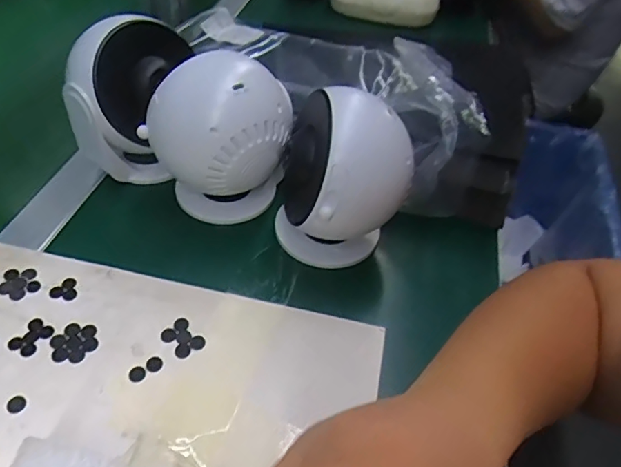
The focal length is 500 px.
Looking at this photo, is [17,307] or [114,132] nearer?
[17,307]

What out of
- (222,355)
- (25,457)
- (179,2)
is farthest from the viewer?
(179,2)

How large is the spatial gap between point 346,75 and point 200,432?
14.18 inches

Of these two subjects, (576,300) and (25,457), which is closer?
(25,457)

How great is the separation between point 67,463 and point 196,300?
0.134m

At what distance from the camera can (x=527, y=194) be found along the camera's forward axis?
99.3 cm

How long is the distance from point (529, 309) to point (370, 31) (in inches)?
21.23

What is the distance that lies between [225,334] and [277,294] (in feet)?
0.161

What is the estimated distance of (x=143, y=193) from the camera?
17.27 inches

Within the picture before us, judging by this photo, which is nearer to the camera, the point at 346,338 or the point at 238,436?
the point at 238,436

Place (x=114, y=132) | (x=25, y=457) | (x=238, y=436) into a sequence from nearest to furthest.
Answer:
(x=25, y=457), (x=238, y=436), (x=114, y=132)

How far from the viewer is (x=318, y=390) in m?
0.323

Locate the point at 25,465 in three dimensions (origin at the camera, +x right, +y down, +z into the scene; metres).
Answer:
(-0.139, 0.113, 0.246)

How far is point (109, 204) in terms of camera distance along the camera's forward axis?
1.469 feet

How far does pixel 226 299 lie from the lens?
36.4 cm

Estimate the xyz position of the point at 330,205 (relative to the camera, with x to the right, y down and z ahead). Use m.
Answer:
(0.013, -0.018, 0.328)

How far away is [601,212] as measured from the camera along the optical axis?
0.786 meters

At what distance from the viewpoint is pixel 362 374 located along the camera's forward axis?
333mm

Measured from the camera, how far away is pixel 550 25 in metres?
0.938

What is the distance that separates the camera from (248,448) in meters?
0.295

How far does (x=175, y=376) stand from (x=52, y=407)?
7.3cm

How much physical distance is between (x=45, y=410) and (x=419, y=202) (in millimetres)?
307

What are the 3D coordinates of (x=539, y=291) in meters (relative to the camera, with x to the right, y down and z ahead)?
(0.140, 0.036, 0.308)
